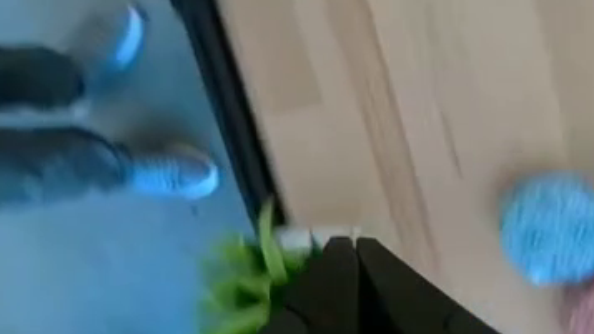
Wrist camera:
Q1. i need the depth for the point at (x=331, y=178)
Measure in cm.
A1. 37.1

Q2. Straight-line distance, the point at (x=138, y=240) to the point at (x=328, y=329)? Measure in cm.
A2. 99.6

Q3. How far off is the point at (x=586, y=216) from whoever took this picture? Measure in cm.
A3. 29.5

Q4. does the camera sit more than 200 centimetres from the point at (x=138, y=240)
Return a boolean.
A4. False

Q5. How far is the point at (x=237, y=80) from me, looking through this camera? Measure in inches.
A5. 14.7

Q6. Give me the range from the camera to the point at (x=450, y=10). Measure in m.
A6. 0.327

